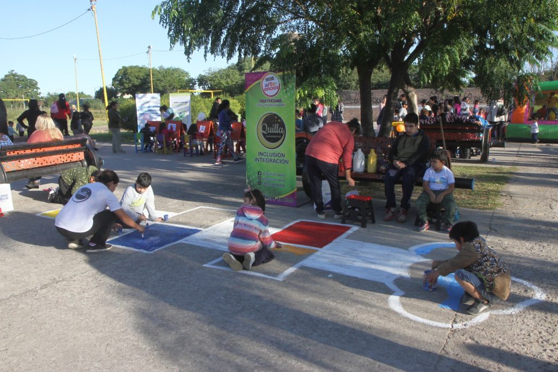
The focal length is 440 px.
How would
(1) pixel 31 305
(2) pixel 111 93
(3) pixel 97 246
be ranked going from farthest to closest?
(2) pixel 111 93 → (3) pixel 97 246 → (1) pixel 31 305

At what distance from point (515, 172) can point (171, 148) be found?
11.5 metres

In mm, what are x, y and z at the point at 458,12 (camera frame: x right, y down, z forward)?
(3066, -2973, 7617)

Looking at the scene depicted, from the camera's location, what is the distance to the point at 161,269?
514 cm

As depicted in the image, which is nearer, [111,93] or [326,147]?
[326,147]

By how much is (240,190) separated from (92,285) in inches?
199

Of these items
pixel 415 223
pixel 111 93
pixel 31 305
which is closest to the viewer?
pixel 31 305

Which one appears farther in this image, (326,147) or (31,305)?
(326,147)

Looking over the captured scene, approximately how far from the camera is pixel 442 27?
7895 millimetres

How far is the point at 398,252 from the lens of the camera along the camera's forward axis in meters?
5.67

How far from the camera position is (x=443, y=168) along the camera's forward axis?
6.52 meters

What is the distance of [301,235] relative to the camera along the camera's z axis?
639cm

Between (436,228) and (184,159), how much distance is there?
389 inches

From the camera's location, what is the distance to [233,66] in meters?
57.5

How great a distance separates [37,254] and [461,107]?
15537mm

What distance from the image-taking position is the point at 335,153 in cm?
723

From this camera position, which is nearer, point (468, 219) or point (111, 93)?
point (468, 219)

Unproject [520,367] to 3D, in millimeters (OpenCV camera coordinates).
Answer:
(1759, 1323, 3236)

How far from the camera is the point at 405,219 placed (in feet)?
23.0

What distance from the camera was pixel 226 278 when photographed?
16.1 feet

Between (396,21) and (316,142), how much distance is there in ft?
7.43

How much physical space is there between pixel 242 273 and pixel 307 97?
3.78 meters

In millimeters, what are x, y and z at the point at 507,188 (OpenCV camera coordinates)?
(4864, 52, 9484)
